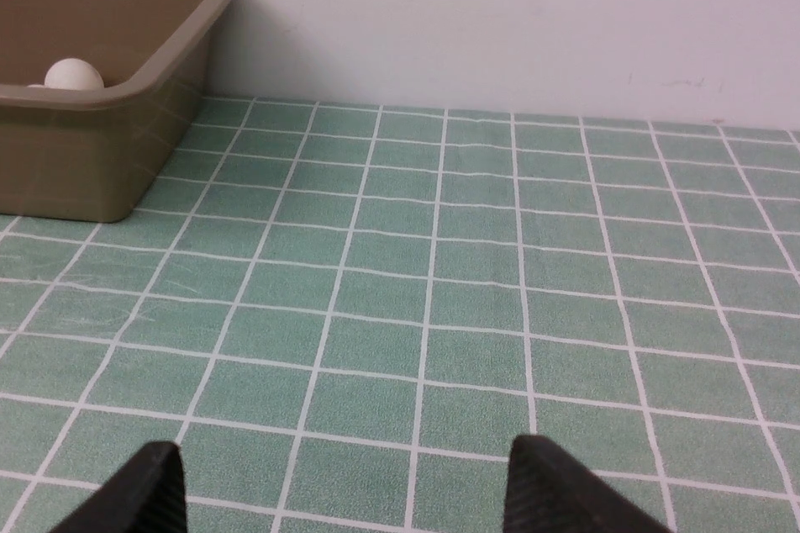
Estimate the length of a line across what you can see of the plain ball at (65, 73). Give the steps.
True span ≈ 3.5 cm
Edge pixels: (46, 73), (99, 73)
Apparent span = 99 − 46 = 53 px
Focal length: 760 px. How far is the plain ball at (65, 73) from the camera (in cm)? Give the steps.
Distance = focal length × true span ÷ apparent span = 760 × 3.5 ÷ 53 = 50.2 cm
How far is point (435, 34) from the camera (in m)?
0.545
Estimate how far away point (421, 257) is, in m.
0.421
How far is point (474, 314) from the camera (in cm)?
38.1
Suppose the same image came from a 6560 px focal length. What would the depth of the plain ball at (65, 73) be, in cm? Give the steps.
Distance = focal length × true span ÷ apparent span = 6560 × 3.5 ÷ 53 = 433.2 cm
